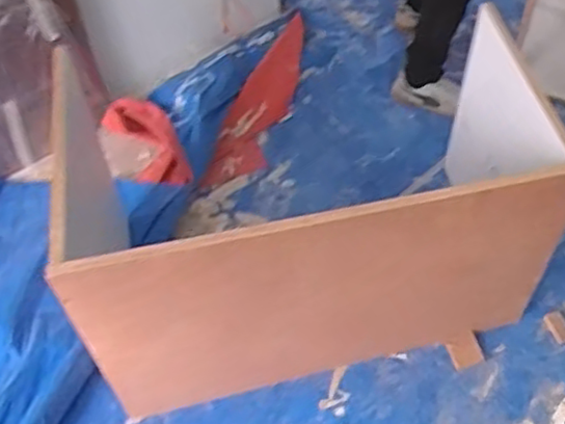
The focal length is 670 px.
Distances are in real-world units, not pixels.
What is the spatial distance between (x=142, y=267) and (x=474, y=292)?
68.5 cm

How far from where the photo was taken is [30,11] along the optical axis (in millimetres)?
1598

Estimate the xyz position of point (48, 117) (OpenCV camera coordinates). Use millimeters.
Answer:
(-535, -230, 1731)

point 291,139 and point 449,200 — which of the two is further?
point 291,139

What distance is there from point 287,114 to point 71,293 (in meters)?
0.994

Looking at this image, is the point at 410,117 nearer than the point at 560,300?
No

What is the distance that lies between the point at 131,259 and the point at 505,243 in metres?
0.660

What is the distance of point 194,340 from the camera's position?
4.148ft

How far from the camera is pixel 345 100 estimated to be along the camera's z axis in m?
1.944

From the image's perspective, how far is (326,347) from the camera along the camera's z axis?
143.0 centimetres

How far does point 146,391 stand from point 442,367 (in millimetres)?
612

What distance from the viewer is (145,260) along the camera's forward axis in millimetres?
1048

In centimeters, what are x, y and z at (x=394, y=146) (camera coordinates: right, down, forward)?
(31.3, -18.5, 184.4)

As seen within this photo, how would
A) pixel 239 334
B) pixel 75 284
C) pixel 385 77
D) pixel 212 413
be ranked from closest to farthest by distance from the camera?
pixel 75 284 < pixel 239 334 < pixel 212 413 < pixel 385 77

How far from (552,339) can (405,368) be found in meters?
0.353

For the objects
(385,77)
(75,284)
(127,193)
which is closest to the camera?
(75,284)

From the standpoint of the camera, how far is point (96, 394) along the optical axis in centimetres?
147.1

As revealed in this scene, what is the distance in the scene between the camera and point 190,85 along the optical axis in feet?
6.173

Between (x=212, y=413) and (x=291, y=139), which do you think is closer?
(x=212, y=413)

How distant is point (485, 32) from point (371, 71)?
64.4cm

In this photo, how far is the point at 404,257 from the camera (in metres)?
1.187

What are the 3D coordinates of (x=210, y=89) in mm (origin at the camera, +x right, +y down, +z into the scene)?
(-186, -339, 1909)

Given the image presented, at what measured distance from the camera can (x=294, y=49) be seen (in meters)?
2.000
